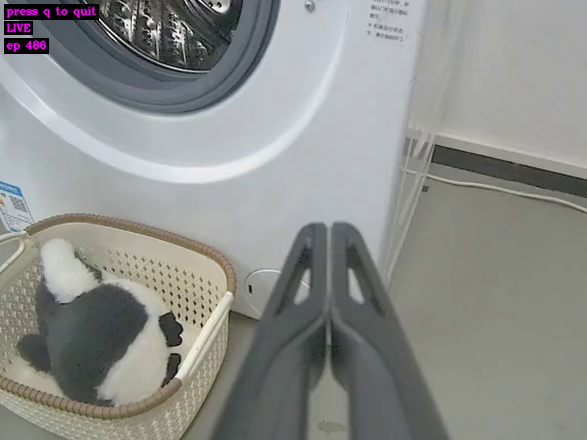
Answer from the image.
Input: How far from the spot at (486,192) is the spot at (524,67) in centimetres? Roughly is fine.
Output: 25
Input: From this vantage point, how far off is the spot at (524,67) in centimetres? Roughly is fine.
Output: 87
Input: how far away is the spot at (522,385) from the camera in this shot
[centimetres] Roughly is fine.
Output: 66
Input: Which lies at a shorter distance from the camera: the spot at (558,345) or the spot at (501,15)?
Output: spot at (558,345)
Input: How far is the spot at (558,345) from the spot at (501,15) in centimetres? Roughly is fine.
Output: 54
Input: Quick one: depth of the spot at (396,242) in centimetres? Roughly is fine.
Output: 71
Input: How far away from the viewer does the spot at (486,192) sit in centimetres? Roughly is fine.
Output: 99
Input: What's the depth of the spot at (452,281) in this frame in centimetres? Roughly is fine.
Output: 81
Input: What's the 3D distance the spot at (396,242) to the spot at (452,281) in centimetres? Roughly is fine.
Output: 16
